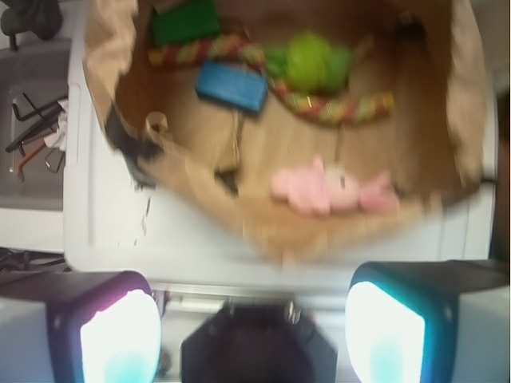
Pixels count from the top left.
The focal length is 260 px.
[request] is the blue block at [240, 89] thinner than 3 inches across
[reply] Yes
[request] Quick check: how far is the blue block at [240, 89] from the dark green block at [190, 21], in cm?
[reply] 8.0 centimetres
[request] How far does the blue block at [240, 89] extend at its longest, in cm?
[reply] 6.5 centimetres
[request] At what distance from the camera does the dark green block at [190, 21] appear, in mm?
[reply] 240 millimetres
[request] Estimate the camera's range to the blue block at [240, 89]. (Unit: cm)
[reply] 24.8 centimetres
